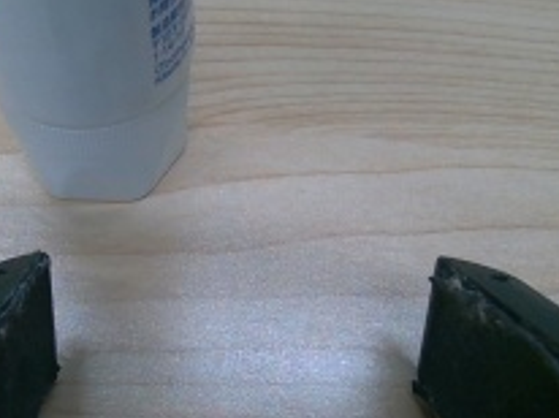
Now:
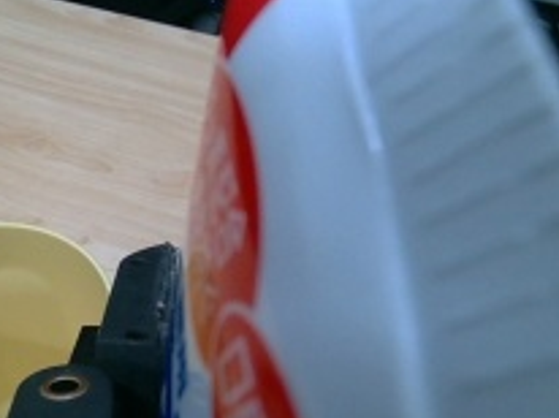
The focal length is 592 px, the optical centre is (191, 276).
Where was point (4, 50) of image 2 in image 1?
out of view
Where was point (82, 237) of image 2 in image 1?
out of view
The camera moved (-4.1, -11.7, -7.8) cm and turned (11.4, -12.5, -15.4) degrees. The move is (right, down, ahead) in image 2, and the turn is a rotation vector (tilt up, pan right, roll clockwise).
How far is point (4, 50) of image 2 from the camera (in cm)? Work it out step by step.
Same point in image 1: out of view, so can't triangulate
Depth ≈ 46.4 cm
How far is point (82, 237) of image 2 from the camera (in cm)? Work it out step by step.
Same point in image 1: out of view, so can't triangulate
Depth ≈ 32.9 cm
